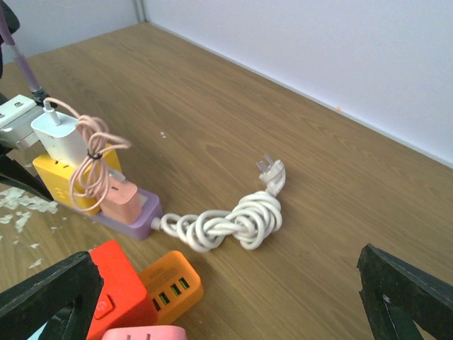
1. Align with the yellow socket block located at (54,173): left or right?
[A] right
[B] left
[B]
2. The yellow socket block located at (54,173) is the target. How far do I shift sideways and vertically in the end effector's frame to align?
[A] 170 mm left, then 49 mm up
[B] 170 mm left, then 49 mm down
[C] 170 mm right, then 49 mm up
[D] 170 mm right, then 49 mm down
[B]
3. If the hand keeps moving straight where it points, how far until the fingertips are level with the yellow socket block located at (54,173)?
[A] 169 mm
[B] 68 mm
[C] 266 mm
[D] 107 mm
[A]
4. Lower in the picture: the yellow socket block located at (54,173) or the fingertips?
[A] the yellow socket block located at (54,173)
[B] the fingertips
[B]
